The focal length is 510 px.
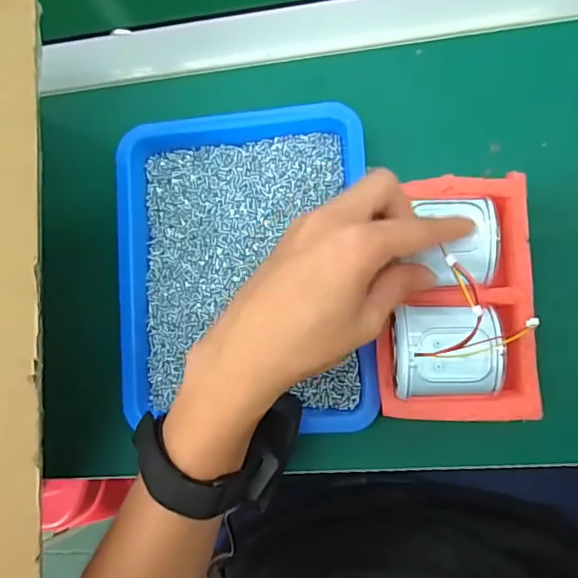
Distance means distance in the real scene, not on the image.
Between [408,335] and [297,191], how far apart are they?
13.7cm

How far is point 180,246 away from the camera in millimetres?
373

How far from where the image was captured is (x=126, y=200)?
1.200ft

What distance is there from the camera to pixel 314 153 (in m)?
0.360

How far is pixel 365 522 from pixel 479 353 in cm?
22.8

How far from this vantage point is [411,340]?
0.931ft

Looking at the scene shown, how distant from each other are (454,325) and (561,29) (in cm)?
26.5

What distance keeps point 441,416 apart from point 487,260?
0.096 meters

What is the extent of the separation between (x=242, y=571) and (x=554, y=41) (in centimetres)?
49.6

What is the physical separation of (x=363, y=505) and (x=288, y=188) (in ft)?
0.919

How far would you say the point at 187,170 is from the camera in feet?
1.237

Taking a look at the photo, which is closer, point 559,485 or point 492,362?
point 492,362

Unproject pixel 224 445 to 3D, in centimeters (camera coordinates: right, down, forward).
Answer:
(-3.1, 7.6, 24.8)

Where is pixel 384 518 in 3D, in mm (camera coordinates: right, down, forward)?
(81, 194, 433)

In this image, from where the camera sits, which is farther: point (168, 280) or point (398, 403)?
point (168, 280)

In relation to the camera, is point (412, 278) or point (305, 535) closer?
point (412, 278)

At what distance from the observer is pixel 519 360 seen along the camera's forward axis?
29.8 centimetres

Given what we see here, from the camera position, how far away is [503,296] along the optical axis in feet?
0.995

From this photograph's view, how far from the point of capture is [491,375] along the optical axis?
282 mm

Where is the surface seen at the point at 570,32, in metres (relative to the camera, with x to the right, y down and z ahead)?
(0.211, -0.192, 0.385)

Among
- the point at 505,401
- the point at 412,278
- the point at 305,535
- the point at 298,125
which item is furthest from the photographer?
the point at 305,535

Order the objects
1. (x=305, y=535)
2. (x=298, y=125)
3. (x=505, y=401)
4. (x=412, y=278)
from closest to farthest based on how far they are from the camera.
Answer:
(x=412, y=278)
(x=505, y=401)
(x=298, y=125)
(x=305, y=535)

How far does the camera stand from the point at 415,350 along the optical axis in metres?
0.284
